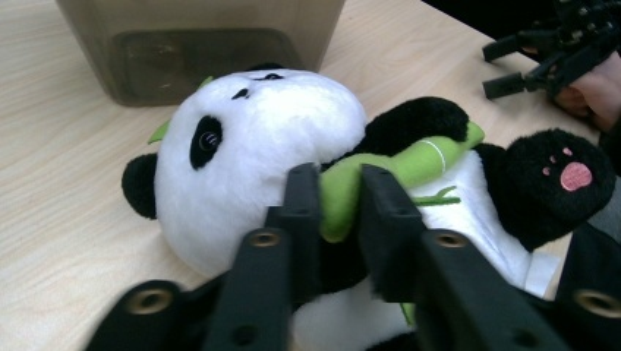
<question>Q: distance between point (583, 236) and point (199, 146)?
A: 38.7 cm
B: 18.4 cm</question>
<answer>A: 38.7 cm</answer>
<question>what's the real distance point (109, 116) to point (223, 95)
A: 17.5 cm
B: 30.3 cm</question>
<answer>A: 17.5 cm</answer>
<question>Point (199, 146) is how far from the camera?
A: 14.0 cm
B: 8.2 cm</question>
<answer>A: 14.0 cm</answer>
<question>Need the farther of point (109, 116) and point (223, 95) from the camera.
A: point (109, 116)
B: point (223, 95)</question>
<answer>A: point (109, 116)</answer>
